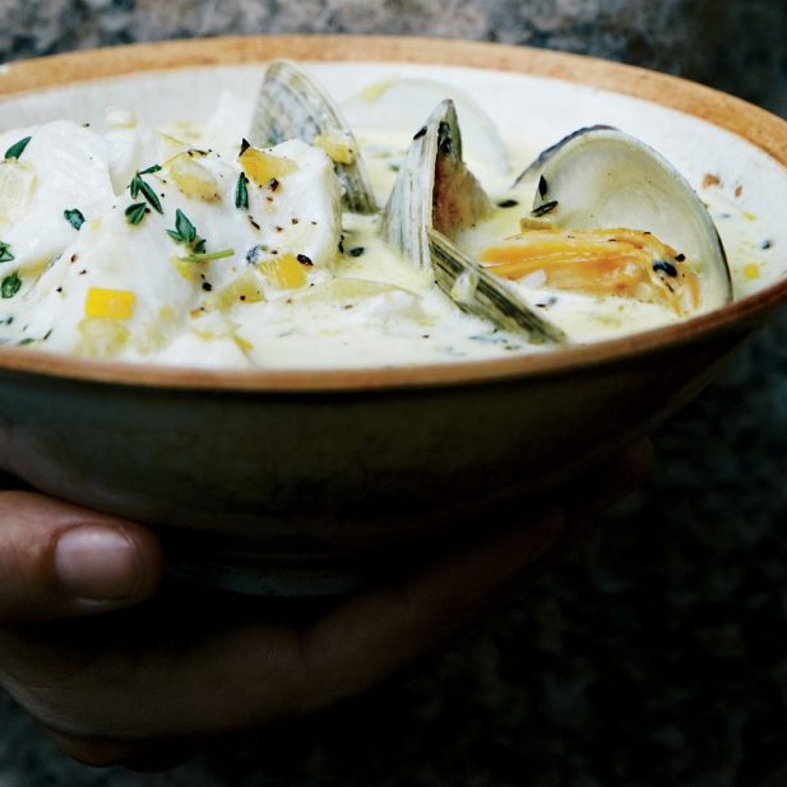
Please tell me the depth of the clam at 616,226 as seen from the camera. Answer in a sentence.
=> That's 40.5 cm.
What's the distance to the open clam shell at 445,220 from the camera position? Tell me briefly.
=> Estimated at 40.8 cm.
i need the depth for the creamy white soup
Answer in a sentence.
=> It's roughly 38.0 cm from the lens.
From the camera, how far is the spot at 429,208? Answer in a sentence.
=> It's roughly 39.1 cm from the lens.
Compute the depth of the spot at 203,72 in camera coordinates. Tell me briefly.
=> 51.0 cm.
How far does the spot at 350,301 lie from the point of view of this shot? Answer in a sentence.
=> It's 37.5 cm away.
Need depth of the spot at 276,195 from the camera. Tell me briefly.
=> Roughly 39.6 cm from the viewpoint.
